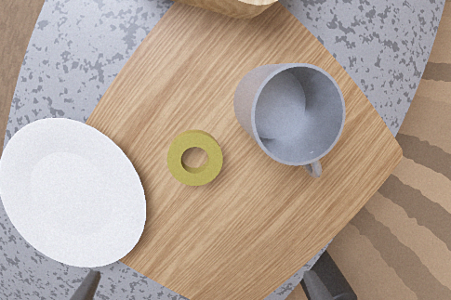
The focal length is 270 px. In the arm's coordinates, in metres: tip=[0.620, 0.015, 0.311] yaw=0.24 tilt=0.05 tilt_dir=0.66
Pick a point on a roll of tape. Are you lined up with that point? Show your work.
Roll of tape: pixel (199, 172)
Where the gripper would land: (193, 144)
Gap right in the picture ≈ 0.006 m
Gap up in the picture ≈ -0.028 m
Picture right, in the arm's axes = (cos(yaw), sin(yaw)) = (cos(0.24), sin(0.24)) = (0.971, 0.238)
Picture up, in the arm's axes = (-sin(yaw), cos(yaw)) = (-0.238, 0.971)
Move = gap right × picture right + gap up × picture up = 0.006 × (0.971, 0.238) + (-0.028) × (-0.238, 0.971) = (0.012, -0.026) m
Target = tip + move = (0.620, 0.015) + (0.012, -0.026) = (0.632, -0.011) m
Length of the move = √(0.012² + (-0.026)²) = 0.029 m
Lined up (within 0.02 m)? 0.029 ≥ 0.02, so no
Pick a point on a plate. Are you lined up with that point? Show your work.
Plate: pixel (72, 192)
Where the gripper would land: (193, 144)
Gap right in the picture ≈ -0.162 m
Gap up in the picture ≈ -0.060 m
Picture right, in the arm's axes = (cos(yaw), sin(yaw)) = (cos(0.24), sin(0.24)) = (0.971, 0.238)
Picture up, in the arm's axes = (-sin(yaw), cos(yaw)) = (-0.238, 0.971)
Move = gap right × picture right + gap up × picture up = -0.162 × (0.971, 0.238) + (-0.060) × (-0.238, 0.971) = (-0.143, -0.097) m
Target = tip + move = (0.620, 0.015) + (-0.143, -0.097) = (0.477, -0.082) m
Length of the move = √((-0.143)² + (-0.097)²) = 0.173 m
Lined up (within 0.02 m)? 0.173 ≥ 0.02, so no
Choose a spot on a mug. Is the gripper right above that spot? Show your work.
Mug: pixel (291, 112)
Where the gripper would land: (193, 144)
Gap right in the picture ≈ 0.116 m
Gap up in the picture ≈ 0.041 m
Picture right, in the arm's axes = (cos(yaw), sin(yaw)) = (cos(0.24), sin(0.24)) = (0.971, 0.238)
Picture up, in the arm's axes = (-sin(yaw), cos(yaw)) = (-0.238, 0.971)
Move = gap right × picture right + gap up × picture up = 0.116 × (0.971, 0.238) + 0.041 × (-0.238, 0.971) = (0.103, 0.067) m
Target = tip + move = (0.620, 0.015) + (0.103, 0.067) = (0.723, 0.082) m
Length of the move = √(0.103² + 0.067²) = 0.123 m
Lined up (within 0.02 m)? 0.123 ≥ 0.02, so no
